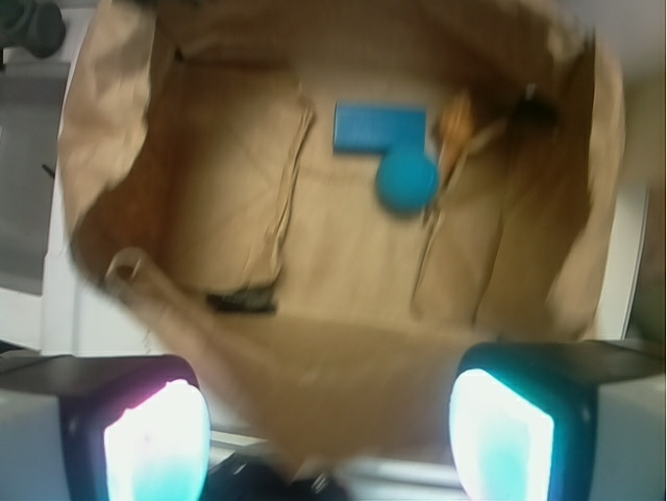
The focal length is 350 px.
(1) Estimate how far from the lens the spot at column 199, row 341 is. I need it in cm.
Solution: That's 12.7 centimetres.
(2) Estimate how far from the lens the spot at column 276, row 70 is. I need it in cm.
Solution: That's 23.3 centimetres.
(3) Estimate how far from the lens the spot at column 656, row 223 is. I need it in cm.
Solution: That's 24.7 centimetres.
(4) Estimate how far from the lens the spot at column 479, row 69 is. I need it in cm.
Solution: That's 21.9 centimetres.
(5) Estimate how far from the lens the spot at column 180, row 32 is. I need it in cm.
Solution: That's 19.3 centimetres.
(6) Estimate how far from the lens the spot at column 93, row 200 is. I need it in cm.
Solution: That's 11.9 centimetres.
